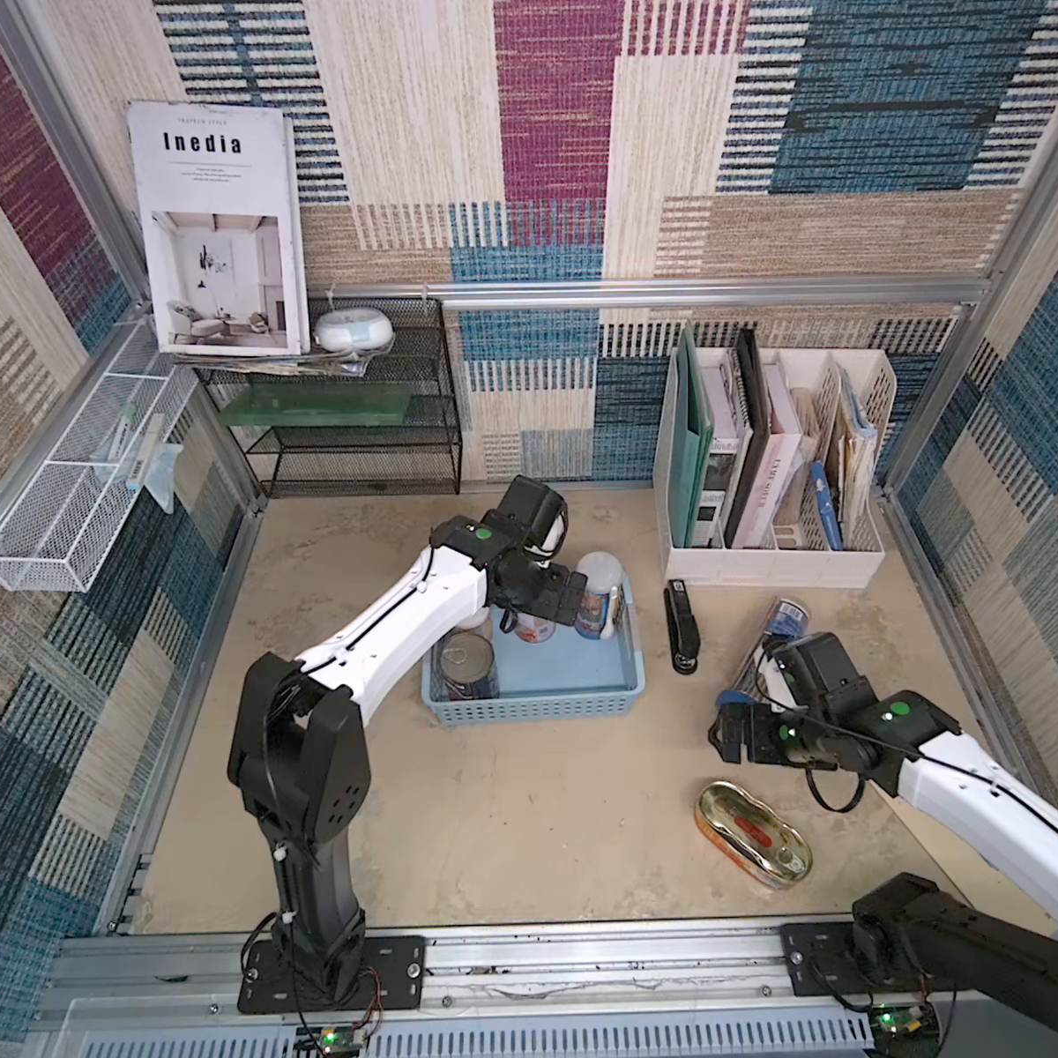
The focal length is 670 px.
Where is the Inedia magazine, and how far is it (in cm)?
(224, 213), 78.1 cm
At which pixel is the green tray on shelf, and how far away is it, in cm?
(333, 403), 107.3 cm
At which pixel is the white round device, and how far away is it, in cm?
(365, 328), 88.3 cm
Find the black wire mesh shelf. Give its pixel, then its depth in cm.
(419, 456), 121.4 cm
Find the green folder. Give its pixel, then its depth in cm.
(691, 428), 86.4 cm
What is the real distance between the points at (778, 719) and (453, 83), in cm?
80.2
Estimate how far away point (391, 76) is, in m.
0.755
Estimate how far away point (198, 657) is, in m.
1.071
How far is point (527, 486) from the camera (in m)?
0.702
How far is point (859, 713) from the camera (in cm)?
59.3
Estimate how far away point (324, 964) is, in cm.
62.6
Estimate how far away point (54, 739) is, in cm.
77.0
